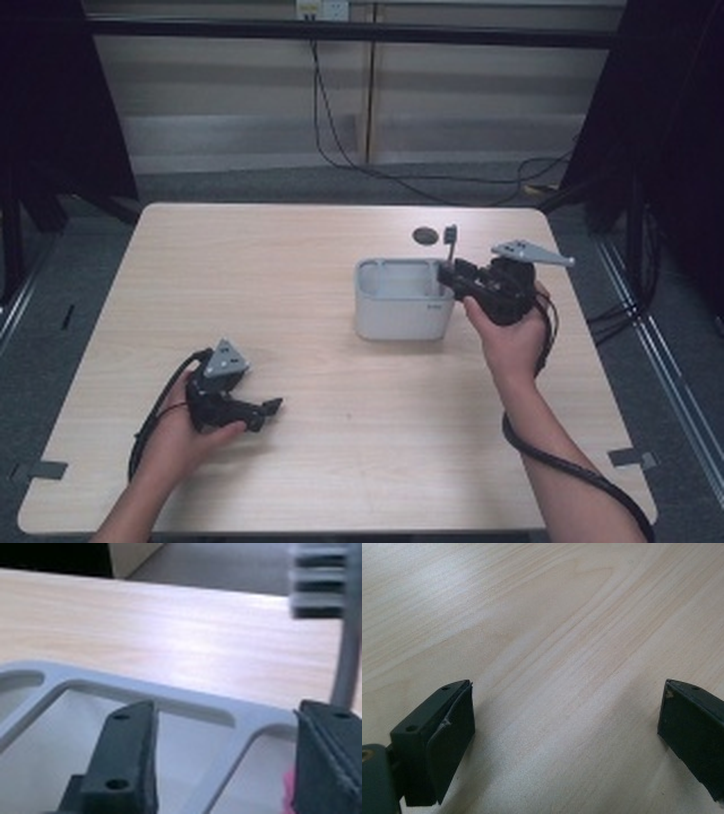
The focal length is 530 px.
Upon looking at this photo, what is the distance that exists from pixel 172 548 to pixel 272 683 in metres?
1.932

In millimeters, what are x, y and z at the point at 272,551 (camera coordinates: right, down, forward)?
(341, -469, 2007)

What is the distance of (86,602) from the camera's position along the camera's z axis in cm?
49.8

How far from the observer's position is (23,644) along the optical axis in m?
0.458

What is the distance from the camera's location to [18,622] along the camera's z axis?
49.0 centimetres

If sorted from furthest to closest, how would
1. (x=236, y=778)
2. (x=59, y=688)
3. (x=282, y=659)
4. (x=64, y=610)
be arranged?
(x=64, y=610)
(x=282, y=659)
(x=59, y=688)
(x=236, y=778)

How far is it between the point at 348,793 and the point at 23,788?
0.143m

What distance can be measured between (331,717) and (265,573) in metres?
1.850

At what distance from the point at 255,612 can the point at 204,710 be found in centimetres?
27.4

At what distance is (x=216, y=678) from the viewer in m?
0.367

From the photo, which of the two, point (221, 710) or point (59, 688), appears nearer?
point (221, 710)

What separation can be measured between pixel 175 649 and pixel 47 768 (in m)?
0.218

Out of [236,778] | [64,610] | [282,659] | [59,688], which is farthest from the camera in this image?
[64,610]

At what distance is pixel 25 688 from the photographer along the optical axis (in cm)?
20.5

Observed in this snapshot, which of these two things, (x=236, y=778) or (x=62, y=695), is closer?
(x=236, y=778)

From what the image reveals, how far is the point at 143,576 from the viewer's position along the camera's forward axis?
2.060m

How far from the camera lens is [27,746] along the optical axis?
0.187 m

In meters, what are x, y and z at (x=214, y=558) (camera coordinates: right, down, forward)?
(0.126, -0.454, 2.059)

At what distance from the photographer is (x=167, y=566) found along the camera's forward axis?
209.2 cm

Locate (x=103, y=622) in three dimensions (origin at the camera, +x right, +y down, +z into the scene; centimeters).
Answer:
(-6.6, -4.8, 46.0)

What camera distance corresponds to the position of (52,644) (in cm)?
44.8

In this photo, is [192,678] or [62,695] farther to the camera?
[192,678]

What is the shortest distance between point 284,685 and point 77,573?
122.6 centimetres
